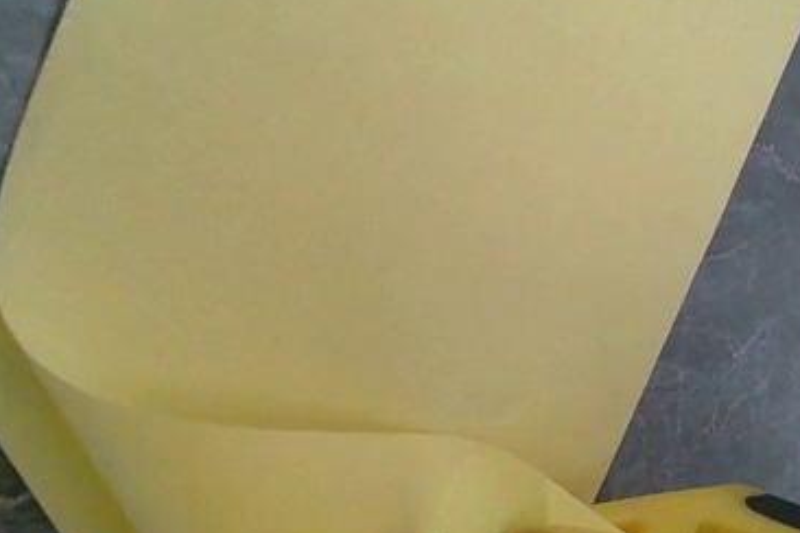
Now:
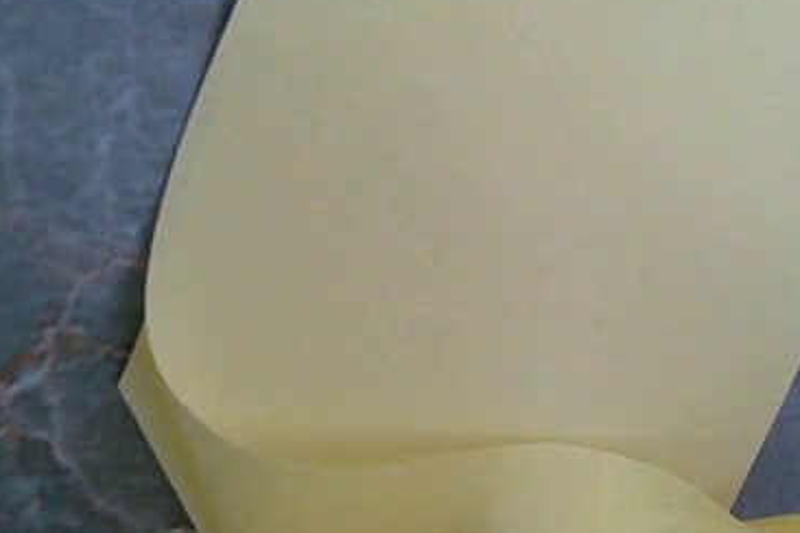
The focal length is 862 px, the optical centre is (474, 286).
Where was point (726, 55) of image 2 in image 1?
[548, 46]
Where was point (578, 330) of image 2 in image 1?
[409, 308]
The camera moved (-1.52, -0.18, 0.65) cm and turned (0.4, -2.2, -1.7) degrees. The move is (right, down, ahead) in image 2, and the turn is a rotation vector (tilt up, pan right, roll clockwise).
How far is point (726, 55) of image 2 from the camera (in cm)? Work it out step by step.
In image 1: (548, 46)
Lens distortion: small
Without the rotation = (548, 46) rotated by (-0.4, 2.2, 1.7) degrees = (588, 54)
Parallax in x = 588 - 726 = -138 px
Pixels from centre = 588 - 474 = 114 px
Depth = (focal length · move right - pixels from centre · move ahead) / parallax = (862 · (-1.52) - 114 · 0.65) / (-138) = (-1310.24 - 74.1) / (-138) = -1384.34 / (-138) = 10.0 cm
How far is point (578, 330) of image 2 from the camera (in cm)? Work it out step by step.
In image 1: (409, 308)
Lens distortion: small
Without the rotation = (409, 308) rotated by (-0.4, 2.2, 1.7) degrees = (441, 313)
Parallax in x = 441 - 578 = -137 px
Pixels from centre = 441 - 474 = -33 px
Depth = (focal length · move right - pixels from centre · move ahead) / parallax = (862 · (-1.52) - (-33) · 0.65) / (-137) = (-1310.24 - (-21.45)) / (-137) = -1288.79 / (-137) = 9.4 cm
